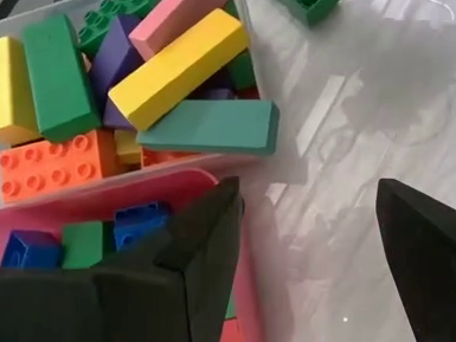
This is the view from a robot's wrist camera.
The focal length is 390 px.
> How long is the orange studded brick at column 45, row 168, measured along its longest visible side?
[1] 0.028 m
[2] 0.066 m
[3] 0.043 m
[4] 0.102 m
2
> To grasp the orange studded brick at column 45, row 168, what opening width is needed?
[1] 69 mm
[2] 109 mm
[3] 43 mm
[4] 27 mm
4
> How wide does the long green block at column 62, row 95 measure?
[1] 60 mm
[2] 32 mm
2
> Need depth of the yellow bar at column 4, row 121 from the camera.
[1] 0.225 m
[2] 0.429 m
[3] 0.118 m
1
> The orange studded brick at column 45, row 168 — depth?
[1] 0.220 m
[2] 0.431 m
1
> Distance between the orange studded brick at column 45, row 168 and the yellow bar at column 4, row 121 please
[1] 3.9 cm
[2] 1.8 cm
1
